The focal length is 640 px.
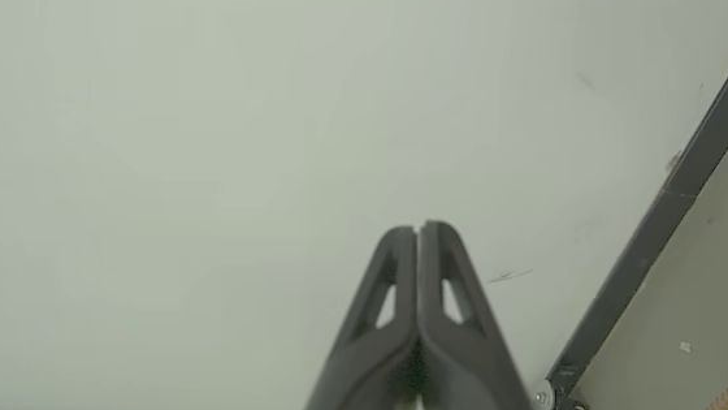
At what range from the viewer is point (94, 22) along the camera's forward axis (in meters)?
0.552

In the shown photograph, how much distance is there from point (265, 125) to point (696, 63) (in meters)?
0.410

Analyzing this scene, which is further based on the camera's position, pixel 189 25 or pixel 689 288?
pixel 689 288

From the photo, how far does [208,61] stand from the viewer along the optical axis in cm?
57.7

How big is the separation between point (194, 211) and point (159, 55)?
0.172 meters

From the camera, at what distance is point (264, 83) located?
59.2 centimetres

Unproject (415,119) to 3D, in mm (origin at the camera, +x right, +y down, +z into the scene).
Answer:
(50, -82, 621)

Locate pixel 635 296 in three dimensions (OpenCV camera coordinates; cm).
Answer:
(33.2, 11.1, 77.4)

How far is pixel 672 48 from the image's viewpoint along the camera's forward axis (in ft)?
1.935

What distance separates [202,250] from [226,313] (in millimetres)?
100

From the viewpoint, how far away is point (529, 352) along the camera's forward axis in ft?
2.746

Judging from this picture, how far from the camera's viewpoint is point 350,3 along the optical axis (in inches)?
21.67

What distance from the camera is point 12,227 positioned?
0.674 meters

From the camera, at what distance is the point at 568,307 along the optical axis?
793mm

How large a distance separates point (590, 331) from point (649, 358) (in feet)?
0.311

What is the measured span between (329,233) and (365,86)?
17.9 cm

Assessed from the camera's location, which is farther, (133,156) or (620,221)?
(620,221)

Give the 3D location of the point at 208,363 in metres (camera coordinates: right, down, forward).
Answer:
(-0.194, 0.200, 0.819)

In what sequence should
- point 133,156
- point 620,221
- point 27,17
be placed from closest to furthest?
point 27,17
point 133,156
point 620,221

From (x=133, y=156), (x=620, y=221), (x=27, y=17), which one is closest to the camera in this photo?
(x=27, y=17)

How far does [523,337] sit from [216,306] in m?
0.385

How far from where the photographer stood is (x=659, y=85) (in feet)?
2.007

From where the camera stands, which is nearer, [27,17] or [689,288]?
[27,17]
